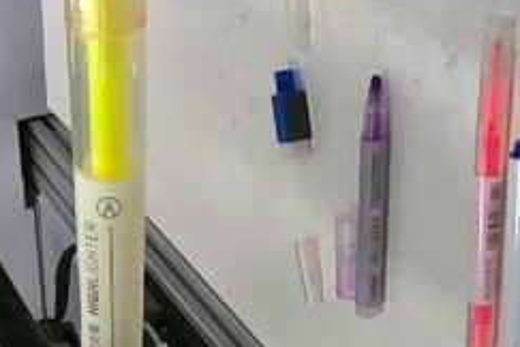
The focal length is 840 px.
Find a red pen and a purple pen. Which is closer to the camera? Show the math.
Red pen: pixel (499, 58), depth: about 27.6 cm
Purple pen: pixel (375, 144), depth: about 33.9 cm
Comparison: 27.6 < 33.9
Closer to the camera: red pen
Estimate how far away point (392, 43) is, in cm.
32.6
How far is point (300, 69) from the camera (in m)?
0.387
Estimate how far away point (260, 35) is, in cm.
41.0
